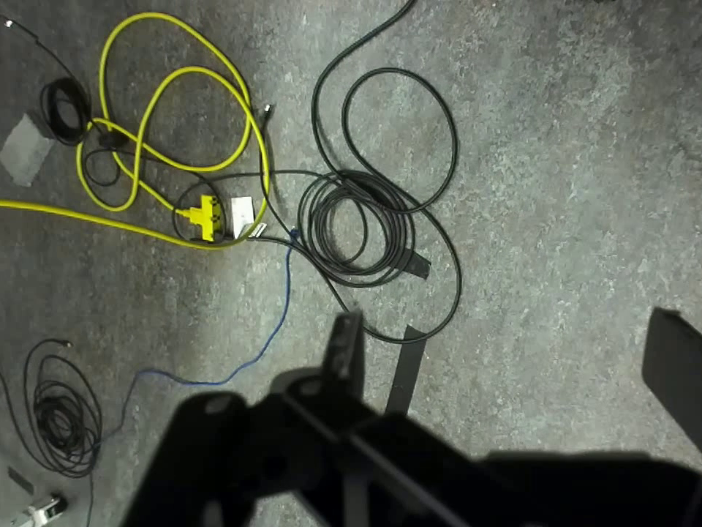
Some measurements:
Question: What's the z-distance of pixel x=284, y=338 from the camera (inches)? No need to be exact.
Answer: 50 inches

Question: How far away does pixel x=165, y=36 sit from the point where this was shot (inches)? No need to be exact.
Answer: 50 inches

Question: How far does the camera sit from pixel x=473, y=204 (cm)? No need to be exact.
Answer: 98 centimetres

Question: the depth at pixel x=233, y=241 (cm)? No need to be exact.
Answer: 127 centimetres

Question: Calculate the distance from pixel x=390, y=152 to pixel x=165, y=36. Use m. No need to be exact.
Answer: 0.62 metres

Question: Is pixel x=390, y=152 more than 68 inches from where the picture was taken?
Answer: nope

